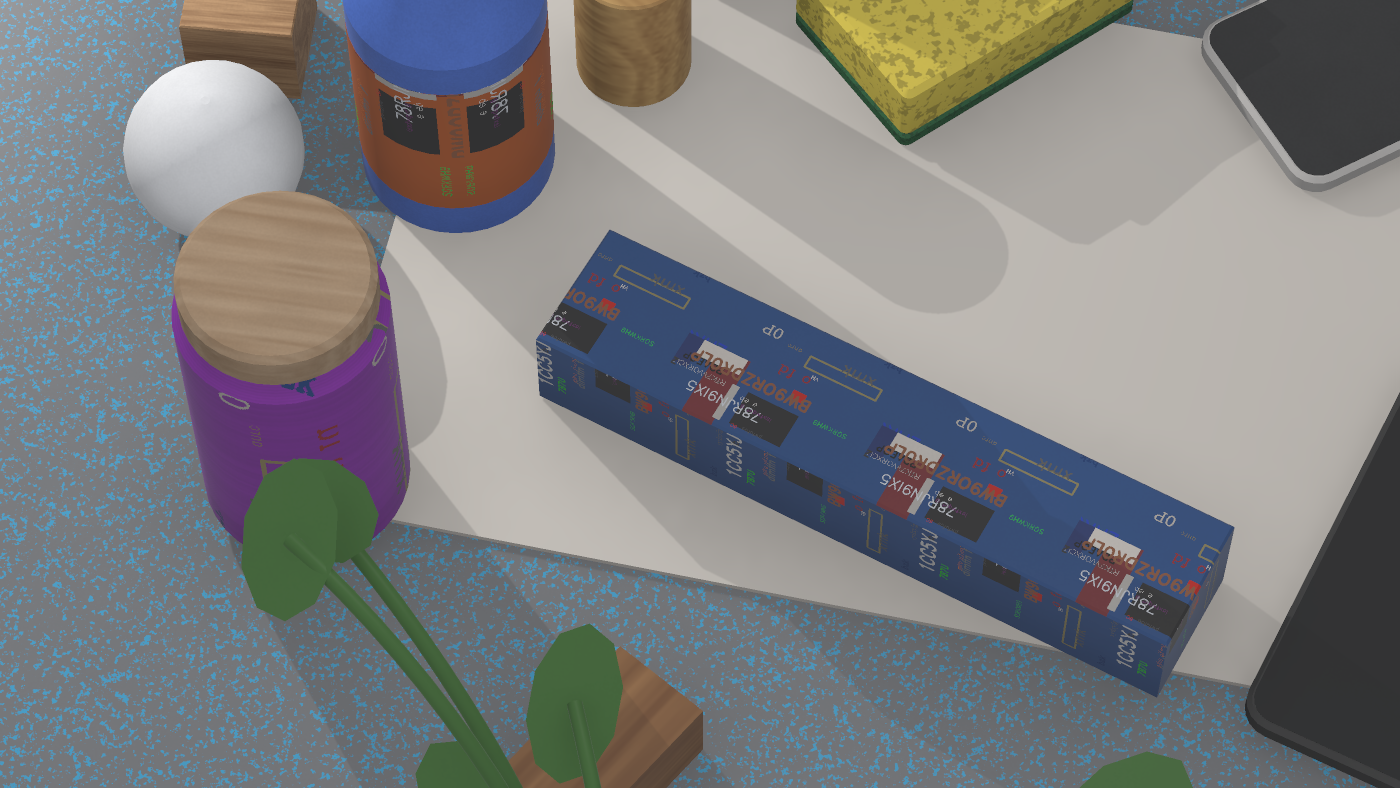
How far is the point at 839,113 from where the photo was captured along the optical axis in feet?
4.689

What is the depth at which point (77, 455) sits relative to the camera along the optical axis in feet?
4.492

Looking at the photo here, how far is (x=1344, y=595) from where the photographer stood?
1.333 m

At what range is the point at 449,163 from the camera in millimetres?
1371

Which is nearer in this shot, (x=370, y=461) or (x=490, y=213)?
(x=370, y=461)

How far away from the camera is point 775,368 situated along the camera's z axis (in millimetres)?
1340

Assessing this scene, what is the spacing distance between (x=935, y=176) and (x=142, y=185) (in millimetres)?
253

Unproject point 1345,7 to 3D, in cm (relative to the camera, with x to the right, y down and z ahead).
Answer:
(21.0, -12.6, 143.9)

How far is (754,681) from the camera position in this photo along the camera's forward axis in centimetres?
133.0

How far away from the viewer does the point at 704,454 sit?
135.0 centimetres

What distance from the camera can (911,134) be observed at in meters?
1.418

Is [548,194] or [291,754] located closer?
[291,754]

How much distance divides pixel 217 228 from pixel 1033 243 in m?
0.282

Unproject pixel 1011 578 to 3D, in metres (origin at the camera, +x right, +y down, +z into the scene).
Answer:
(0.092, 0.055, 1.311)

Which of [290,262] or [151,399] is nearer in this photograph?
[290,262]

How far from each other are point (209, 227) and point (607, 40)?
187 mm

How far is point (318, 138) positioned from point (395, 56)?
106 mm
